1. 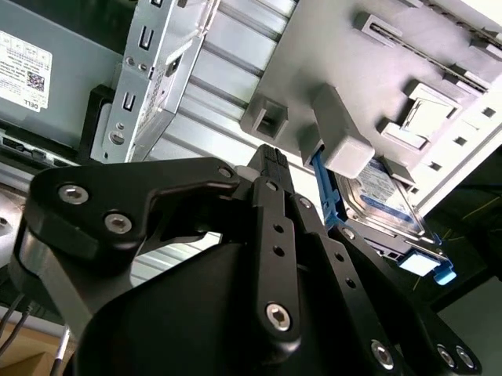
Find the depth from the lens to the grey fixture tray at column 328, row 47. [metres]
0.309 m

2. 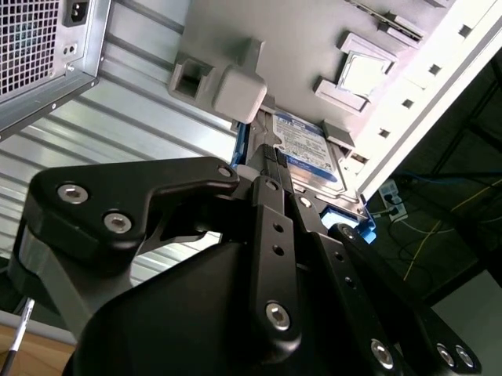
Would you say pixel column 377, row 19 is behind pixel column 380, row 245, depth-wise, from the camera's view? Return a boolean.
false

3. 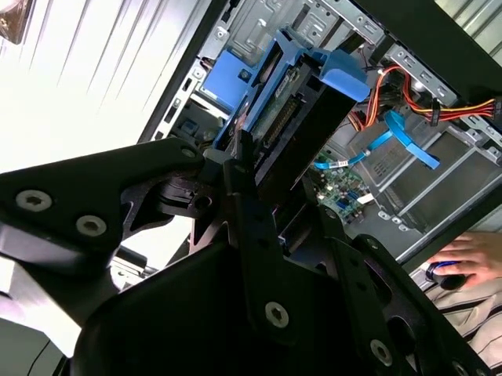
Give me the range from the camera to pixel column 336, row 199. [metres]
0.513 m

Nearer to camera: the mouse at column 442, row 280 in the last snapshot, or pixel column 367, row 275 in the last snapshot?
pixel column 367, row 275 in the last snapshot

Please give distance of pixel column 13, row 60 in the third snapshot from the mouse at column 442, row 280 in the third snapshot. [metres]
0.779 m

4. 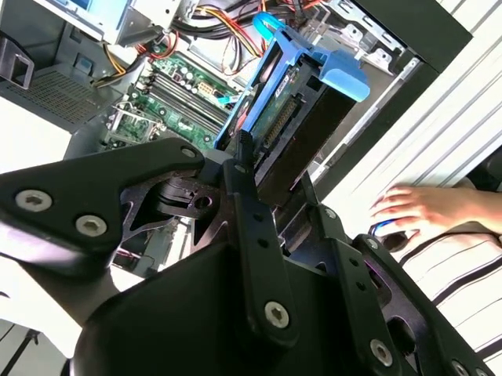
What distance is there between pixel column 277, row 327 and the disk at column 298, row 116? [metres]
0.092 m

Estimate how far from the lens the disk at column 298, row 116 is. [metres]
0.132 m

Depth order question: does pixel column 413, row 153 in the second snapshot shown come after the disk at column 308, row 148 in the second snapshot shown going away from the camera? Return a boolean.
true

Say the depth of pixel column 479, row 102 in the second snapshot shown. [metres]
1.092 m

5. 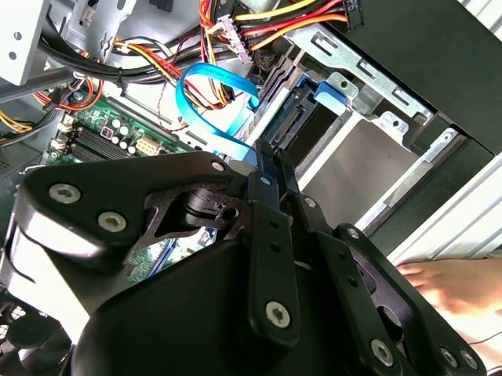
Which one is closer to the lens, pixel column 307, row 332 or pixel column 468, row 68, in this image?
pixel column 307, row 332

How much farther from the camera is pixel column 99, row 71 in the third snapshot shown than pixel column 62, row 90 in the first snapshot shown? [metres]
0.245 m

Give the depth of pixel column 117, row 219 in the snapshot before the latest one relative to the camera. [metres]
0.072 m

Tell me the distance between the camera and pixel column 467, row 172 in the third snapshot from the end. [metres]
0.372 m

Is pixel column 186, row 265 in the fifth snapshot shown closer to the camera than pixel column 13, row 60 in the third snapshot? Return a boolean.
true

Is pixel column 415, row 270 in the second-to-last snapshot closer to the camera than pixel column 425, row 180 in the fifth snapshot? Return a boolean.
false

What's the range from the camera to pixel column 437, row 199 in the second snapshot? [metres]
1.340 m

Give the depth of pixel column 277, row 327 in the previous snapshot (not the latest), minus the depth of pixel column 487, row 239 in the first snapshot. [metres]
-1.387 m

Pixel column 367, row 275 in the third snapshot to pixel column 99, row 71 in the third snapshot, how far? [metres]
0.464 m

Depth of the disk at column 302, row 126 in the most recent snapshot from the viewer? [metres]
0.169 m

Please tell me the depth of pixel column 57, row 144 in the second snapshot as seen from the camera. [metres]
0.386 m

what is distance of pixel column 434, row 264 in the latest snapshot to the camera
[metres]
0.395 m

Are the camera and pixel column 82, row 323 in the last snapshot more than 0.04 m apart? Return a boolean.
true

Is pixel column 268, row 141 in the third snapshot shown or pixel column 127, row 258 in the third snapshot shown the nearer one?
pixel column 268, row 141 in the third snapshot shown

